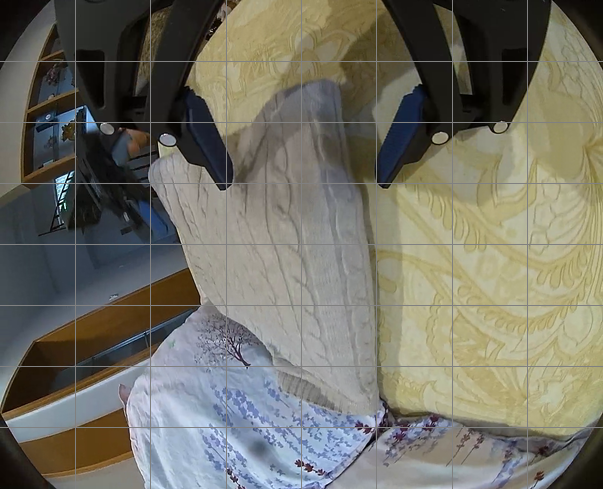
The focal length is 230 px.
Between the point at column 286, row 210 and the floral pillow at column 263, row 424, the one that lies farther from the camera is the floral pillow at column 263, row 424.
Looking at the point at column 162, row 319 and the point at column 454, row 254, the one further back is the point at column 162, row 319.
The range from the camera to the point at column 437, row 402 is 0.130 m.
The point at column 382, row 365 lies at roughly 0.165 m from the camera.
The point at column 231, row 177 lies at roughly 0.116 m from the camera.
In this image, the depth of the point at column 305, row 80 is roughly 0.125 m.
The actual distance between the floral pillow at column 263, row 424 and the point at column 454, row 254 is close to 0.226 m.
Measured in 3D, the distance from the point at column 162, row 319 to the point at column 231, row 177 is 1.693 m.
